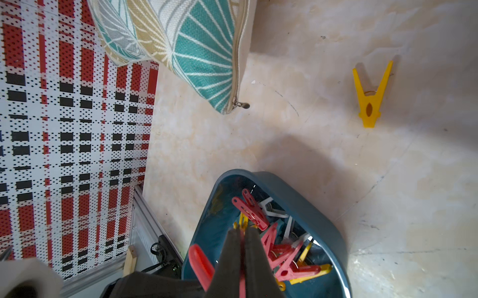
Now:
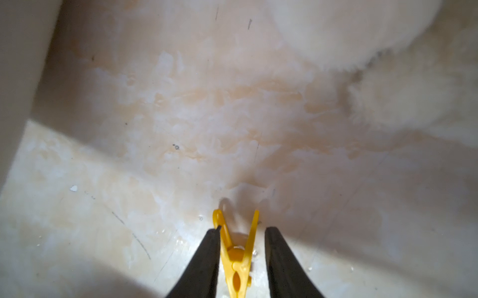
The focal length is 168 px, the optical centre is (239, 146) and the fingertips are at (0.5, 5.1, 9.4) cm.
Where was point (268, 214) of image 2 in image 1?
[400, 66]
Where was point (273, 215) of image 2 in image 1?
[405, 66]
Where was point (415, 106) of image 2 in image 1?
out of view
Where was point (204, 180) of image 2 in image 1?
[344, 54]
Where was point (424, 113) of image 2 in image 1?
out of view
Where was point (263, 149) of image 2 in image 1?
[400, 16]
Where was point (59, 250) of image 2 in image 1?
[243, 119]
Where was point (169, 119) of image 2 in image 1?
[319, 19]
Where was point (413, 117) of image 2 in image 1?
out of view
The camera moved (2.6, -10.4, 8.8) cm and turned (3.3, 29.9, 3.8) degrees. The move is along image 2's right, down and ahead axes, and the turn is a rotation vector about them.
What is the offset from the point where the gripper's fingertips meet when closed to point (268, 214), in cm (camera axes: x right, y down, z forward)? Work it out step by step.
In image 1: (400, 66)
Lens distortion: small
Corrected for the turn = (400, 66) rotated by (-3.3, -29.9, -3.8) degrees = (275, 91)
Shift in y = 91 − 214 = -123 px
Pixels from centre = 91 − 146 = -55 px
Depth = (focal length × move down − pixels from centre × move ahead) ÷ shift = (168 × (-10.4) − (-55) × 8.8) ÷ (-123) = (-1747.2 − (-484)) ÷ (-123) = -1263.2 ÷ (-123) = 10.3 cm
Right of the camera ≈ 1.8 cm
Down from the camera ≈ 3.9 cm
From the fingertips = (right, down, depth) − fingertips = (1.8, 3.9, 10.3) − (0.5, 5.1, 9.4) = (1.3, -1.2, 0.9) cm
Between the fingers? maybe
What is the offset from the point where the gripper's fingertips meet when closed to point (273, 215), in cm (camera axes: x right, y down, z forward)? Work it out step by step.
In image 1: (405, 66)
Lens distortion: small, but non-square pixels can throw off triangulation
Depth by eye ≈ 11.1 cm
Right of the camera ≈ 2.2 cm
Down from the camera ≈ 4.2 cm
From the fingertips = (right, down, depth) − fingertips = (2.2, 4.2, 11.1) − (0.5, 5.1, 9.4) = (1.7, -0.9, 1.7) cm
Between the fingers? no
